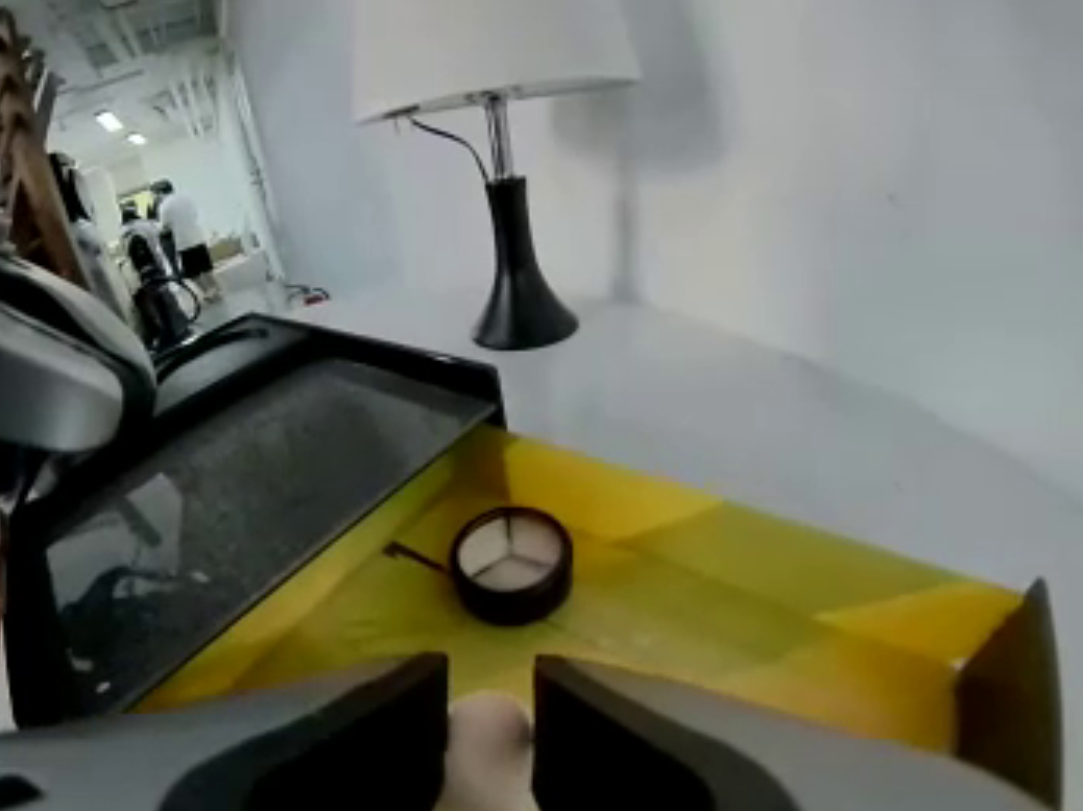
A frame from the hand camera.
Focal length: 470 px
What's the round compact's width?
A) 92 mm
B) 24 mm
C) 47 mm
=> C
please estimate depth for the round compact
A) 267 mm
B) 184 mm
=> B
